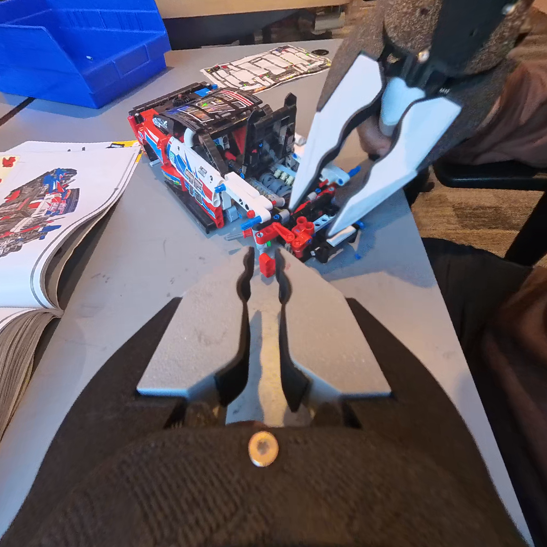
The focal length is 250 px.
Question: In terms of distance from the camera, by what margin does the point at (417, 315) exceed the point at (510, 490)?
Answer: 5.5 cm

Question: In terms of distance from the camera, by what margin does the point at (42, 75) exceed the point at (168, 383)?
Answer: 32.0 cm

Question: In terms of distance from the camera, by what margin does the point at (543, 291) exceed the point at (341, 305)?
Answer: 13.0 cm

Question: Give an estimate of the distance between the point at (79, 205) and the point at (543, 291).
Answer: 44.4 cm

Question: Quick sanity check: the point at (79, 205) more than 10 cm out from the camera?
Answer: yes

